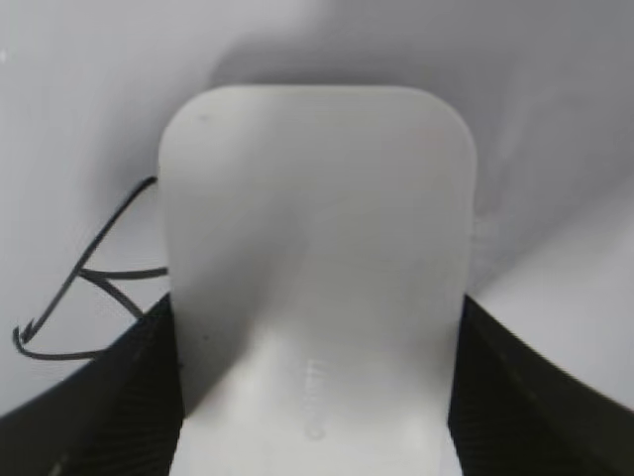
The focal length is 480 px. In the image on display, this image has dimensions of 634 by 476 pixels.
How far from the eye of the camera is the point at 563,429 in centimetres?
6.7

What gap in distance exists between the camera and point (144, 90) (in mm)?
125

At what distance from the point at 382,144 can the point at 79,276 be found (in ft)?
0.336

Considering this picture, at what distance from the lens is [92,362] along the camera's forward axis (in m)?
0.084

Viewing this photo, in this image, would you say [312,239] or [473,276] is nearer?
[312,239]

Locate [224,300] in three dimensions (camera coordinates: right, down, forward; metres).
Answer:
(-0.020, 0.017, 0.102)

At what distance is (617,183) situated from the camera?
0.419ft

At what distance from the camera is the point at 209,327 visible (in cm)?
10.4

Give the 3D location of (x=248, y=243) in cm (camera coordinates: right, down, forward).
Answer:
(-1.5, 0.5, 9.9)

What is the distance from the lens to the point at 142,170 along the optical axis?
132mm

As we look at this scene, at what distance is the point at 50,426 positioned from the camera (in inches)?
2.59

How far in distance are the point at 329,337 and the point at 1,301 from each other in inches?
4.33

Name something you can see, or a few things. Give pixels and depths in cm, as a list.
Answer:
- eraser (317, 259): 10.0 cm

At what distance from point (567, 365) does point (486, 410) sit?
0.244 feet

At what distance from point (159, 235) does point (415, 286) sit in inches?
2.98

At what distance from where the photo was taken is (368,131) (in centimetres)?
9.4

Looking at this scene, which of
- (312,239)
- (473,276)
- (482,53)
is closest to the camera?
(312,239)

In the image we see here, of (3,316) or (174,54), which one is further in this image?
(3,316)
